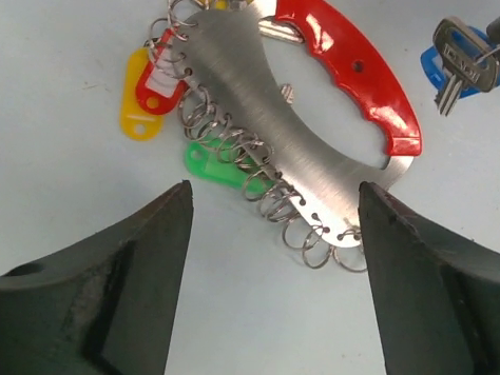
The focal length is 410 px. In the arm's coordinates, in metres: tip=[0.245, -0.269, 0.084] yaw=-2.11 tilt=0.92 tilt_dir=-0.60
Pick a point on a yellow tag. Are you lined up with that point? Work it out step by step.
Yellow tag: at (140, 125)
Where the gripper would land if lowered vertically: (264, 181)
Error right in the picture ≈ -0.066 m
Error up in the picture ≈ 0.030 m
Picture right, in the arm's axes = (cos(yaw), sin(yaw)) = (cos(-2.11), sin(-2.11)) = (-0.513, -0.858)
Picture up, in the arm's axes = (-sin(yaw), cos(yaw)) = (0.858, -0.513)
Move = error right × picture right + error up × picture up = -0.066 × (-0.513, -0.858) + 0.030 × (0.858, -0.513) = (0.060, 0.041) m
Goal = tip + move = (0.245, -0.269) + (0.060, 0.041) = (0.305, -0.228) m
Length of the move = √(0.060² + 0.041²) = 0.073 m
Lined up (within 0.02 m)? 0.073 ≥ 0.02, so no
